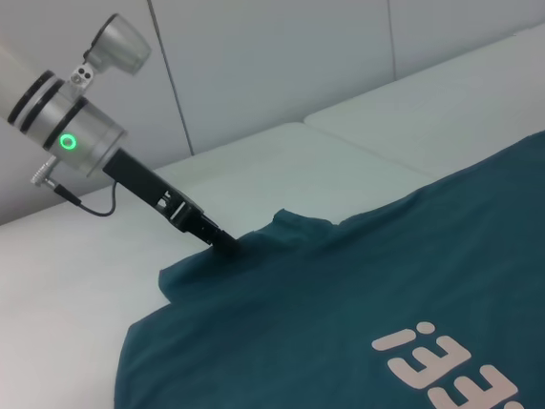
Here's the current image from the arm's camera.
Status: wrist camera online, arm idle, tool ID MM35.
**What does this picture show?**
A robot arm with a black gripper is touching the edge of a dark teal garment on a white surface.

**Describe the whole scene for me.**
A dark teal piece of fabric with pale printed lettering lies on a white surface, with plain white panels behind it. A silver and black robot arm with a glowing green ring reaches in from the left, and its black gripper is at the edge of the fabric.

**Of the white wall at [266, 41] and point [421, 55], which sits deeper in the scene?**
Point [421, 55]

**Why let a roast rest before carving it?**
Resting lets the juices settle so less runs out when you cut it.

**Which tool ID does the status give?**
MM35

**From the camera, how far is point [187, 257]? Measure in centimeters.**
Approx. 61.1 centimeters

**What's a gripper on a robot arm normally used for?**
It's used to grasp, hold and move objects.

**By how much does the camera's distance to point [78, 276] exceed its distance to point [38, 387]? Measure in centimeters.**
Approx. 15.2 centimeters

